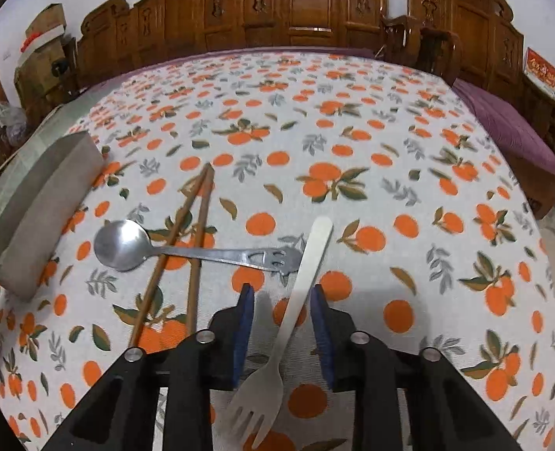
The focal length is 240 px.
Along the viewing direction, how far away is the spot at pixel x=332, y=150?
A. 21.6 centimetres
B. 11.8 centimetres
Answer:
A.
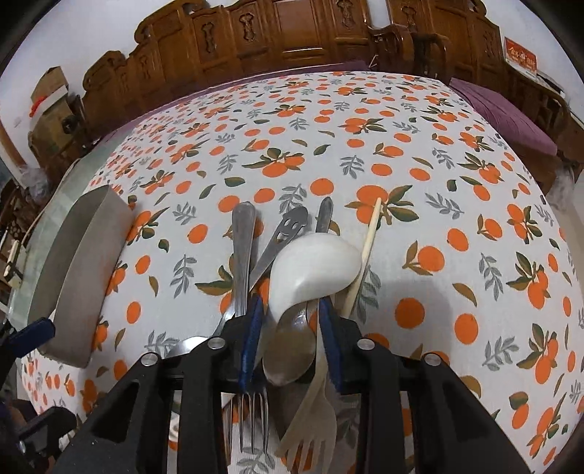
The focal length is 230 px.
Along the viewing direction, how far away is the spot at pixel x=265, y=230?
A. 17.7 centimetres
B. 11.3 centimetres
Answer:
A.
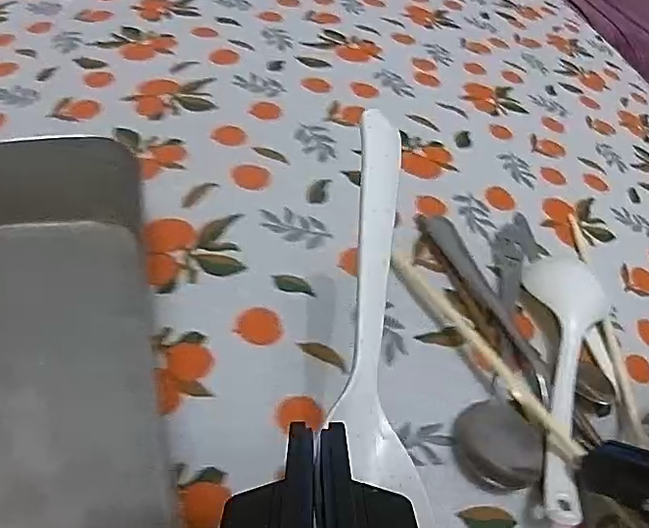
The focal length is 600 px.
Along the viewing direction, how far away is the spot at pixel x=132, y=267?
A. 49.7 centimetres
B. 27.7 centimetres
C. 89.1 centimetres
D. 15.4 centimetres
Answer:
B.
